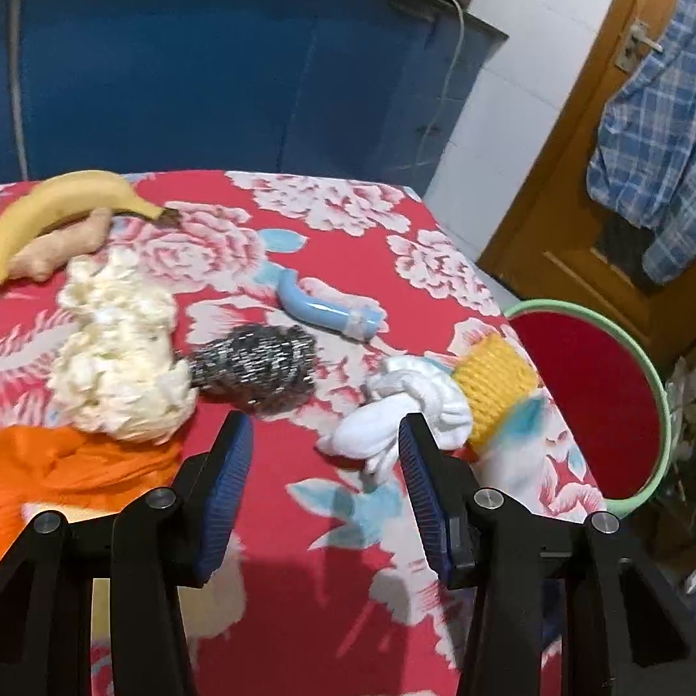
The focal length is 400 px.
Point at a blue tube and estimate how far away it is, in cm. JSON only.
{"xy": [358, 323], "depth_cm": 24.7}
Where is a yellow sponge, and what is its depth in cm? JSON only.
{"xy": [494, 376], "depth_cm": 24.1}
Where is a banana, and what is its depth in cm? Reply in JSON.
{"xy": [63, 197], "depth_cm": 24.6}
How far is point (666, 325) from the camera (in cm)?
94.5
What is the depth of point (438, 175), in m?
1.34
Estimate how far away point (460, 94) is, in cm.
106.0
